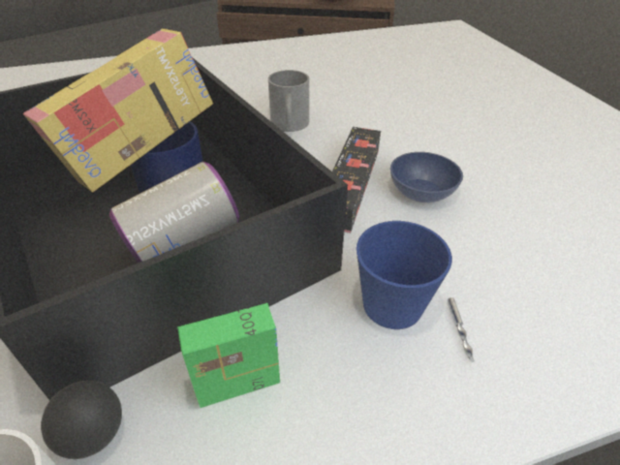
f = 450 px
### whether the box located at [356, 168] is farther from the viewer than the cup located at [401, 264]
Yes or no?
Yes

### whether the ball located at [81, 419] is farther from the viewer than pixel [497, 102]
Yes or no?
No

### whether pixel [553, 457] is farther from the viewer than pixel [328, 305]
Yes or no?
No

### whether pixel [383, 307] is farther from the viewer than pixel [436, 103]
Yes or no?
No

### Is pixel [304, 281] less than 93 cm from the camera? Yes or no?
Yes

